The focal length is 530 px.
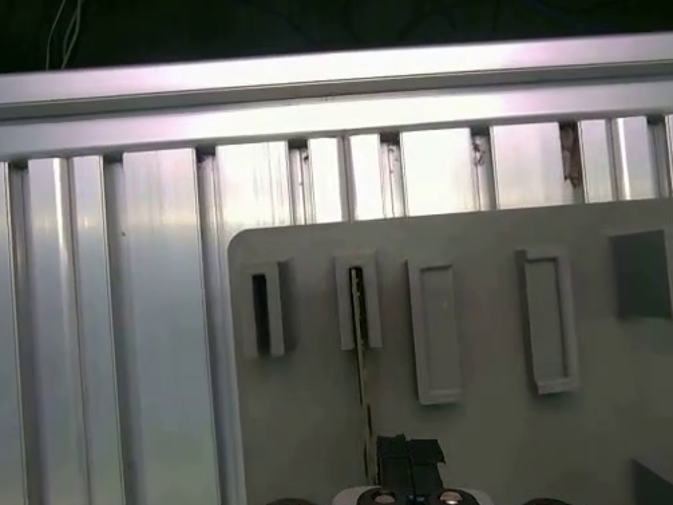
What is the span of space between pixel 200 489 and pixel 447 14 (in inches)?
41.93

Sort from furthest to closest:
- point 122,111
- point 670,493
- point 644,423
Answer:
point 122,111 > point 644,423 > point 670,493

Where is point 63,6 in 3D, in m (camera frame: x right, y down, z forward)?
(-0.550, -0.497, 1.099)

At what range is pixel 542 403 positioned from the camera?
0.214m

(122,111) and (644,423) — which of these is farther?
(122,111)

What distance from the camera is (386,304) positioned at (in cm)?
21.7

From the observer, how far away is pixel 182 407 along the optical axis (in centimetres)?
22.8

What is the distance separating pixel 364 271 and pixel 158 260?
93 millimetres

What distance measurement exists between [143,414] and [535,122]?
0.211 m

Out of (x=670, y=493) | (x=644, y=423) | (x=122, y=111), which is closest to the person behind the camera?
(x=670, y=493)

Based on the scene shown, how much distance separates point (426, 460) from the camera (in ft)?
0.472

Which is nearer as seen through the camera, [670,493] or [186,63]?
[670,493]

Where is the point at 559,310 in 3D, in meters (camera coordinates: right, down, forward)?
(0.090, 0.023, 0.207)

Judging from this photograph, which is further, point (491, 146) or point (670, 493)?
point (491, 146)

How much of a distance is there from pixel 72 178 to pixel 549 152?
0.207 meters

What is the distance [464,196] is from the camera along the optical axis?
0.743ft

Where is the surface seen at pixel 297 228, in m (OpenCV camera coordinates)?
(-0.016, -0.010, 0.221)

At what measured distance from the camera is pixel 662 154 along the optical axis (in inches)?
8.95

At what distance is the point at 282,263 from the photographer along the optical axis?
210 mm

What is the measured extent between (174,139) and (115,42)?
1007 millimetres

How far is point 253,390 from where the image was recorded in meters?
0.220

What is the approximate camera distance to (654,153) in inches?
8.94

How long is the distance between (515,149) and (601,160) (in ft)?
0.127
